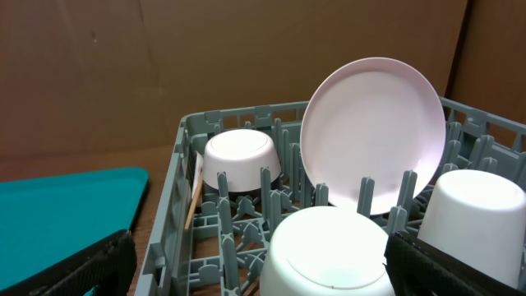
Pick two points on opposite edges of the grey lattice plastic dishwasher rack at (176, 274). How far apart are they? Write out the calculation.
True size ≈ 17.1 cm
Edges: (160, 198), (327, 198)
Apparent size = 327 - 160 = 167 px
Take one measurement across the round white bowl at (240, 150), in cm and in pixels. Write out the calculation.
True size ≈ 10.3 cm
Edges: (204, 160), (279, 160)
Apparent size = 279 - 204 = 75 px
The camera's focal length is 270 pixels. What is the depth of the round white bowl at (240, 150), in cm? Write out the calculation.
Depth = focal length · true size / apparent size = 270 · 10.3 / 75 = 37.1 cm
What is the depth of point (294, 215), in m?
0.23
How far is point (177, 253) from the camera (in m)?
0.25
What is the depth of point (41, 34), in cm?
49.9
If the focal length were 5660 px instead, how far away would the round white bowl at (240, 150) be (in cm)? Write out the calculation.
Depth = focal length · true size / apparent size = 5660 · 10.3 / 75 = 777.3 cm
